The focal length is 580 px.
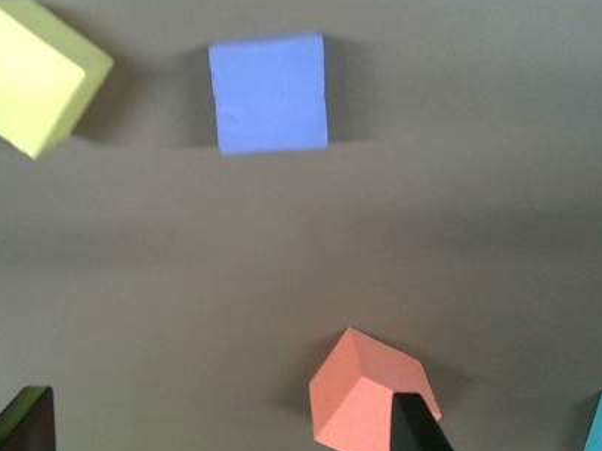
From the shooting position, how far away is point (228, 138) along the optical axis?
310mm

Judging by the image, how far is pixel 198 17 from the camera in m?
0.34

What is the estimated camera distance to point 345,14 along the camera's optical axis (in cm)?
34.3

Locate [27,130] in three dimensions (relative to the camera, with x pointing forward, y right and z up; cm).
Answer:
(30.3, -15.1, 5.2)

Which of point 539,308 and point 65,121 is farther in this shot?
point 539,308

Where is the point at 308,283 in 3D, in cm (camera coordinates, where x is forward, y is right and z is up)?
(40.9, 0.4, -4.0)

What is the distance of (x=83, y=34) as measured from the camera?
34.1 centimetres

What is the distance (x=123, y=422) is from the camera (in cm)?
45.1

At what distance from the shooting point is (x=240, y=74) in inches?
11.69

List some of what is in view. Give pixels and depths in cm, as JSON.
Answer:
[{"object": "purple block", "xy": [269, 92], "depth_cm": 30.1}, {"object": "yellow block", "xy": [22, 74], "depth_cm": 29.2}]

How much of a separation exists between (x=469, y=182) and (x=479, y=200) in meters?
0.01

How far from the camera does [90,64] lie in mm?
307

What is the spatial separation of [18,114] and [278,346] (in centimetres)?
24.0

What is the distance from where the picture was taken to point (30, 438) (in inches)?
5.27

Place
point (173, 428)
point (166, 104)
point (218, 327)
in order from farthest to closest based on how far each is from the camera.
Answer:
point (173, 428) → point (218, 327) → point (166, 104)

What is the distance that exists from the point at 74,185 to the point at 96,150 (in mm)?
30

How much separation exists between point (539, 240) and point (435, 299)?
80mm

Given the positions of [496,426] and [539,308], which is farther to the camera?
[496,426]
